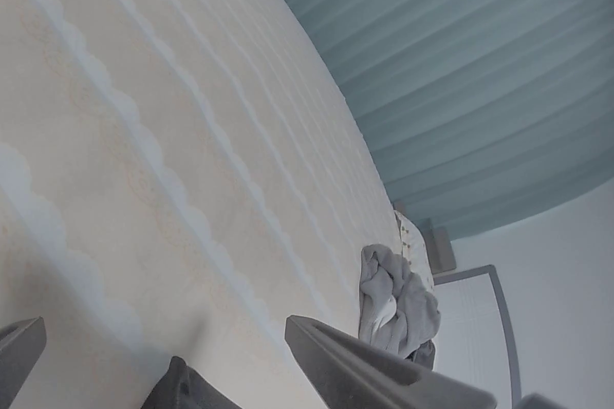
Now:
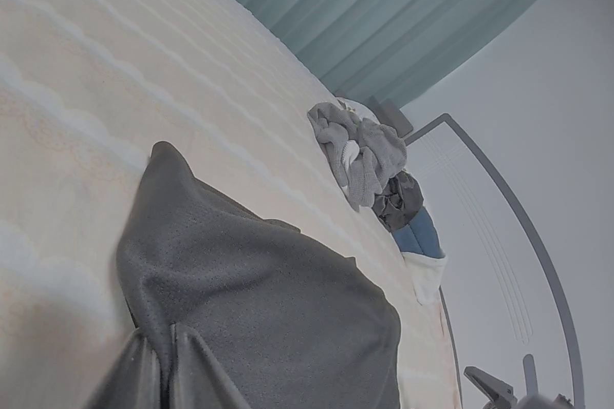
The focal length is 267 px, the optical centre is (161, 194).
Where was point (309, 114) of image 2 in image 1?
[364, 251]
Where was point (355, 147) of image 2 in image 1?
[393, 307]
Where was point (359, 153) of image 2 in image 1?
[393, 316]
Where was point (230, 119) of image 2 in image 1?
[281, 285]
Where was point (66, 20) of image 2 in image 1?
[148, 132]
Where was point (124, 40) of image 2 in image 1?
[206, 169]
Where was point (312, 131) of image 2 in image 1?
[359, 274]
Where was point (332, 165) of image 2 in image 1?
[362, 321]
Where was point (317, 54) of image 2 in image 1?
[394, 157]
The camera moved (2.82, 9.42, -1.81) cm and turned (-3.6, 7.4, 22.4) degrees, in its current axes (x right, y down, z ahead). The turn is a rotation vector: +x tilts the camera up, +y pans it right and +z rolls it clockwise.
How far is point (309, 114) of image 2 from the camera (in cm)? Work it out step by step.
Match in image 1: (364, 251)
Lens distortion: too large to triangulate
Depth by eye ~ 46.4 cm
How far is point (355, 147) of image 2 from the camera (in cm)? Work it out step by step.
Match in image 1: (393, 307)
Lens distortion: too large to triangulate
Depth by eye ~ 38.9 cm
